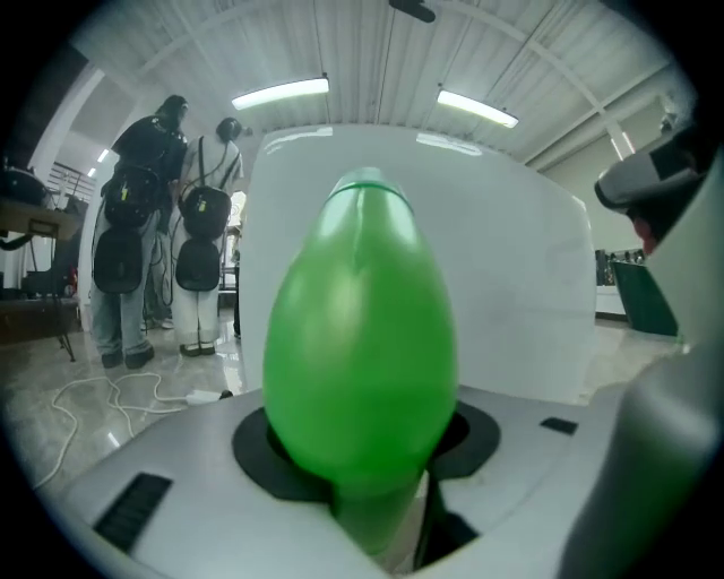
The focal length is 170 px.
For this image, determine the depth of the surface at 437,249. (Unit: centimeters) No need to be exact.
Roughly 17 centimeters from the viewpoint.
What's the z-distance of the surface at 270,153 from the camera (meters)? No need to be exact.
That's 0.16 meters.
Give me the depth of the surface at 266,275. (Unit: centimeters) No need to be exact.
16 centimeters.
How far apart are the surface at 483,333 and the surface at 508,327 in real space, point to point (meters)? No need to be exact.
About 0.04 meters apart.
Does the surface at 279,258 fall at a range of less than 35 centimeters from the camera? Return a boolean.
true
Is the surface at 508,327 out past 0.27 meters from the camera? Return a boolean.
false
